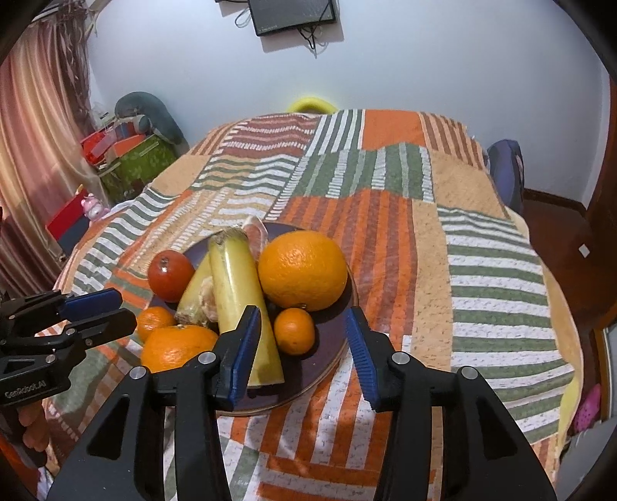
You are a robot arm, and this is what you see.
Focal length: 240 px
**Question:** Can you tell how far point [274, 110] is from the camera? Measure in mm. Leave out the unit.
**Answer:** 1146

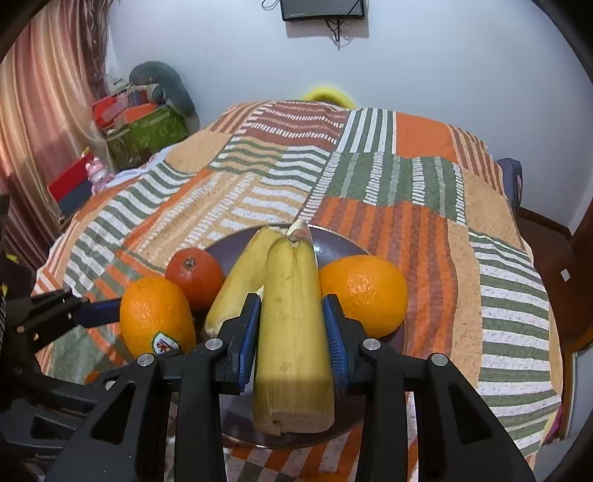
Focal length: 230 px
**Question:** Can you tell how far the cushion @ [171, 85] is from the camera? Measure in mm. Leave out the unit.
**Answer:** 1050

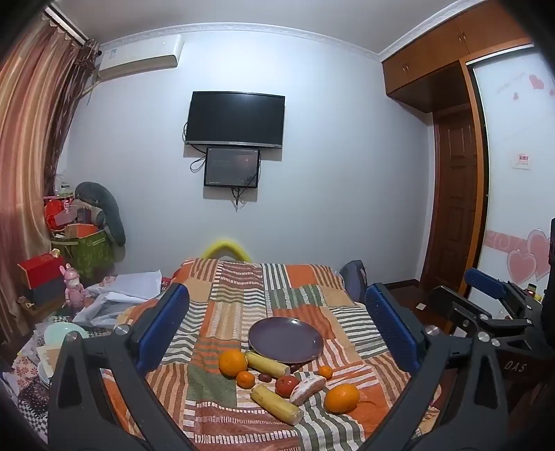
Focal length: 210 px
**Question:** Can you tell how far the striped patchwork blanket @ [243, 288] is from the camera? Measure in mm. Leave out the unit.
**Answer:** 770

